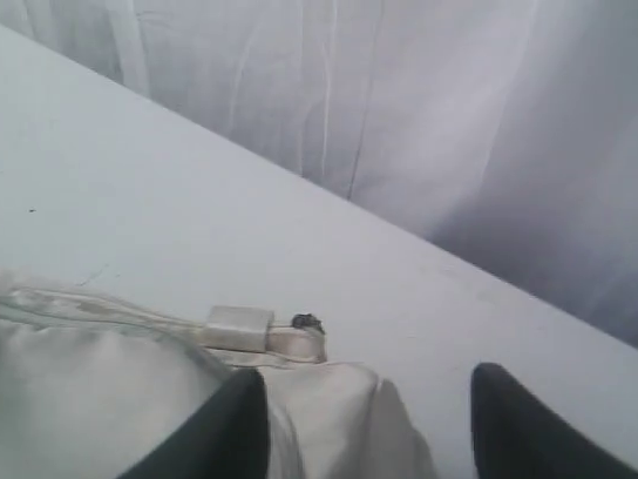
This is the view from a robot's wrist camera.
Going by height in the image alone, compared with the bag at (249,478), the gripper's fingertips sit higher.
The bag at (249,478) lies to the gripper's left.
